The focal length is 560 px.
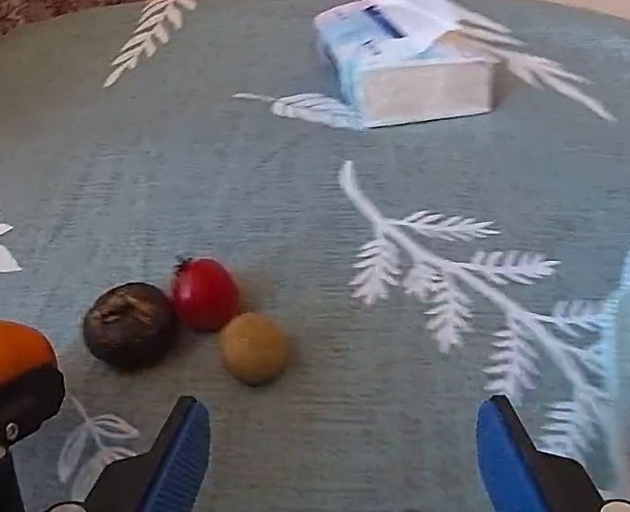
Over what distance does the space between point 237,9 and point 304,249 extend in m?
0.34

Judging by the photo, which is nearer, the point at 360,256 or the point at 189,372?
the point at 189,372

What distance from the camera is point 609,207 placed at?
0.28 metres

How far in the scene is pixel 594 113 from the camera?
0.36m

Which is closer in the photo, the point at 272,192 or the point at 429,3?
the point at 272,192

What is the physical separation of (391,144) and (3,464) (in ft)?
0.91

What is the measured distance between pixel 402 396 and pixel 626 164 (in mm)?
223

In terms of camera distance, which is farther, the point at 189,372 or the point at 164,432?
the point at 189,372

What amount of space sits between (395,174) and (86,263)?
175 mm

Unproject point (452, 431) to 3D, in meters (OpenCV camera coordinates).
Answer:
(0.049, 0.063, 0.190)

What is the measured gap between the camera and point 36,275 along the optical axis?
27.1cm

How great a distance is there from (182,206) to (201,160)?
0.04 meters

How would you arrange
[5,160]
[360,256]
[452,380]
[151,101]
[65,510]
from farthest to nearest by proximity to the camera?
[151,101], [5,160], [360,256], [452,380], [65,510]

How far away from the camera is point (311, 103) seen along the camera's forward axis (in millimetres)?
383

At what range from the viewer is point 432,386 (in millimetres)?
206

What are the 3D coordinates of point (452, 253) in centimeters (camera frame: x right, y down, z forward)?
(6.5, -0.1, 25.9)

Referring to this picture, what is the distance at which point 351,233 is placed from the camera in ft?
0.91

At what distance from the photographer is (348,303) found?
9.52 inches

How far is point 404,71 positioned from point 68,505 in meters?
0.31

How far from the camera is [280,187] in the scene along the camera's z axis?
309mm

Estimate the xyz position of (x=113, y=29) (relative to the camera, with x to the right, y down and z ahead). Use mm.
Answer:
(-210, -235, 521)

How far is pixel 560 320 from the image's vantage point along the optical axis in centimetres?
22.5

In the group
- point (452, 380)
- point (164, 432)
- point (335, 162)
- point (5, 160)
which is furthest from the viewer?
point (5, 160)
